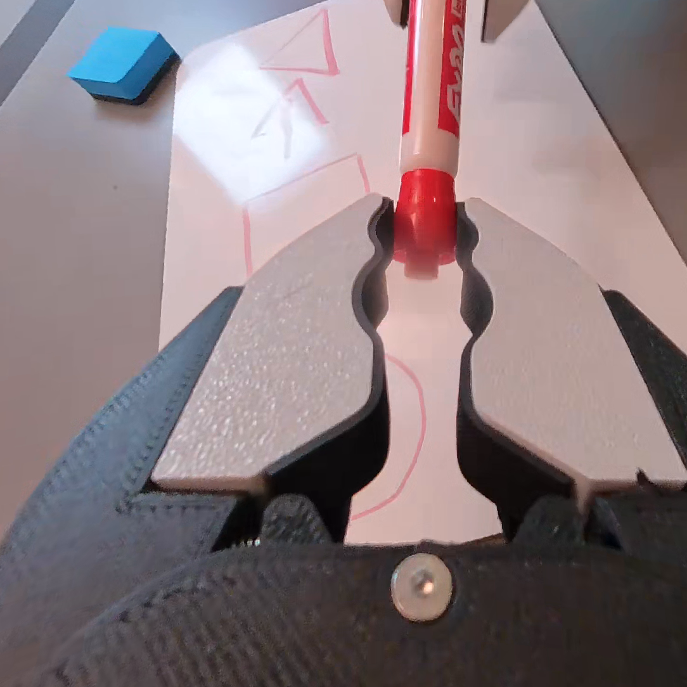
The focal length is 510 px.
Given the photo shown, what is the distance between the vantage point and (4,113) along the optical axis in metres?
0.386

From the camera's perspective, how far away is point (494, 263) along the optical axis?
97 millimetres

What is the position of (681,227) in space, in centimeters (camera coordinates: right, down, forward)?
(14.0, -4.7, 18.5)

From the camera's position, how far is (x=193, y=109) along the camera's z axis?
316 millimetres

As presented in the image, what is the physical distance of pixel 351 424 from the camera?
0.075 meters

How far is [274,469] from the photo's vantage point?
0.071m

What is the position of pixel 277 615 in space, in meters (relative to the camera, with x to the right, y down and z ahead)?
(-0.005, 0.024, 0.056)

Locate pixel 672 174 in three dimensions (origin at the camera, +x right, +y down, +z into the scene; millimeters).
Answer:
(144, -73, 193)

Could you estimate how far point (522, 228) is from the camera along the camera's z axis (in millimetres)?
105

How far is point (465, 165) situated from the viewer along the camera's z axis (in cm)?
23.2

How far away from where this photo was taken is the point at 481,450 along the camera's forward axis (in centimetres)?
7.4

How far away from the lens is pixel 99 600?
0.208ft
